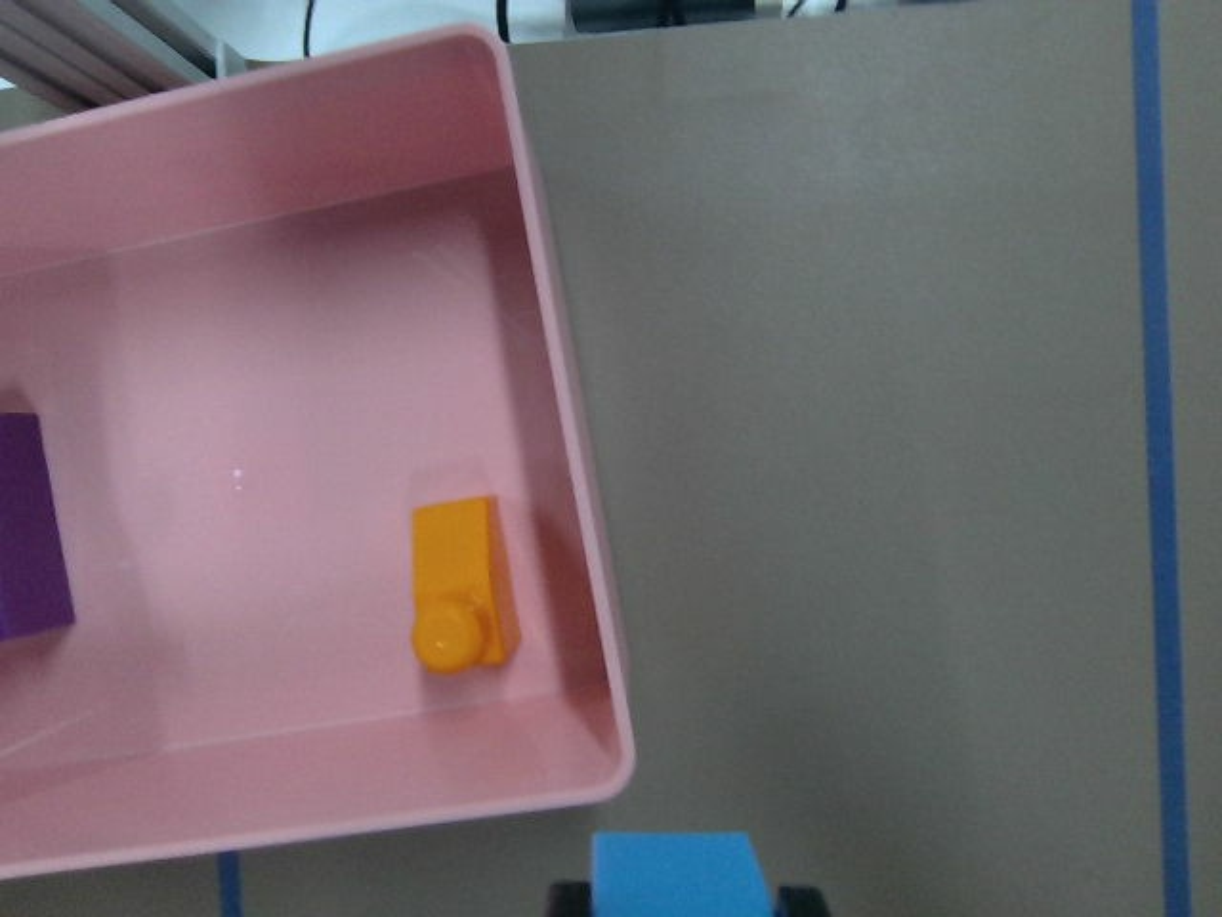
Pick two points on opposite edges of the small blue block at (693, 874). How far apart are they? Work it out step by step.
Real size ≈ 3.1 cm
Edge pixels: (592, 874), (762, 874)
Size in the image = 762 - 592 = 170 px
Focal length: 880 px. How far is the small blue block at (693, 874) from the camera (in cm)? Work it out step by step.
Depth = focal length × real size / size in the image = 880 × 3.1 / 170 = 16.0 cm
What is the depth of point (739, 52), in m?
0.366
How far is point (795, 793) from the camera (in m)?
0.362
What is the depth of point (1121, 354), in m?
0.349
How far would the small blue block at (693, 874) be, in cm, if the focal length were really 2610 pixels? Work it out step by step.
Depth = focal length × real size / size in the image = 2610 × 3.1 / 170 = 47.6 cm
